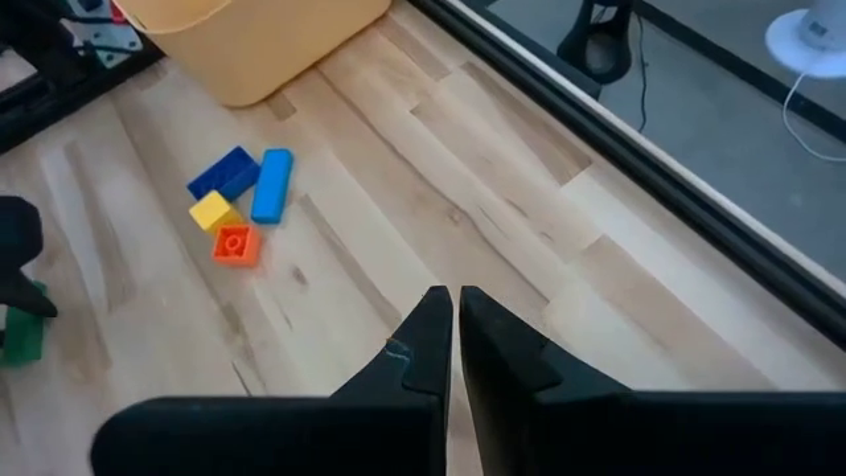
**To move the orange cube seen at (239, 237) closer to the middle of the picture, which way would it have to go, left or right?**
right

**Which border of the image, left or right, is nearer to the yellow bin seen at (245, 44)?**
left

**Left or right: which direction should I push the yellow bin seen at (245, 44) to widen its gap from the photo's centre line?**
left

